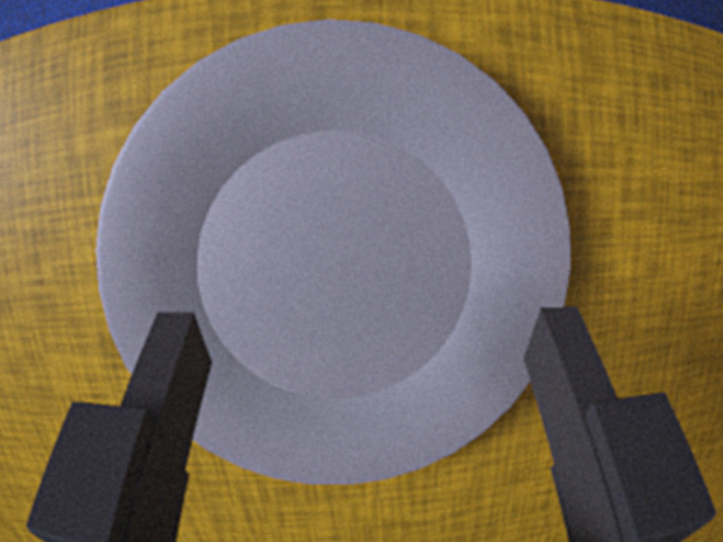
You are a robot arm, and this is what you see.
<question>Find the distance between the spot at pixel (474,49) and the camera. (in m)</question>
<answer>Roughly 0.206 m.</answer>
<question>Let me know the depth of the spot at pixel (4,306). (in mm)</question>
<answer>Roughly 217 mm.</answer>
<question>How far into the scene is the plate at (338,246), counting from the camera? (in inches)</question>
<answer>Roughly 8.7 in.</answer>
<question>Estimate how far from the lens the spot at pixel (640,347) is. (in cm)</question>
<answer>Roughly 25.4 cm.</answer>
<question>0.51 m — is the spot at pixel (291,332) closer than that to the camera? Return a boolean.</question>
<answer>True</answer>
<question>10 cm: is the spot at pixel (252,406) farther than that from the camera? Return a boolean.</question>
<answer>True</answer>
